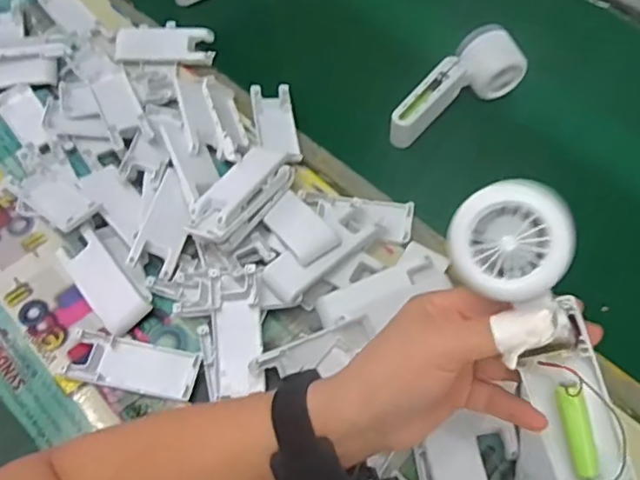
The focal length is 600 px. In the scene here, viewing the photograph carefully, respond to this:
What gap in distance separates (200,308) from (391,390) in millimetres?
228

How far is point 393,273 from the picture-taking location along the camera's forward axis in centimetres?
49.9

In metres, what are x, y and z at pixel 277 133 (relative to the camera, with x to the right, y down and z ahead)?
(-0.042, -0.105, 0.594)

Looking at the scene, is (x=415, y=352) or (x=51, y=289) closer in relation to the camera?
(x=415, y=352)

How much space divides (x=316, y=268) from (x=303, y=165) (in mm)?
131

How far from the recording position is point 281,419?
32.2 cm

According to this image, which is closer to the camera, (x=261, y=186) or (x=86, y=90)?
(x=261, y=186)

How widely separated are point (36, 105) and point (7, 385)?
292mm

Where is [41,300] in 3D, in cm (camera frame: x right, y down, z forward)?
(-23.3, 5.1, 50.5)

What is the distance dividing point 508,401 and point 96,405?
0.309m

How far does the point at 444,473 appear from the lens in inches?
16.79

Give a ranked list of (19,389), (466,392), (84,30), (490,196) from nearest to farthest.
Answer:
(490,196) → (466,392) → (19,389) → (84,30)

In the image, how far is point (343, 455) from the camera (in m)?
0.321

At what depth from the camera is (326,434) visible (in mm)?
313

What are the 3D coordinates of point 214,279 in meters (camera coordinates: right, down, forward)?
(-0.085, 0.032, 0.486)

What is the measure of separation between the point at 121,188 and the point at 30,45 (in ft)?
0.738

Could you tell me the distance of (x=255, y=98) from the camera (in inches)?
24.31

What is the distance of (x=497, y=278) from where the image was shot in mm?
296

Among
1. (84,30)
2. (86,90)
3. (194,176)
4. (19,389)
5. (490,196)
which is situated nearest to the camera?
(490,196)

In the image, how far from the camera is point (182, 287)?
0.508 meters

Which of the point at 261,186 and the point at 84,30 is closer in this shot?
the point at 261,186

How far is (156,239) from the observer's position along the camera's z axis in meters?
0.512

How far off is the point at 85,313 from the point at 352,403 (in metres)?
0.290
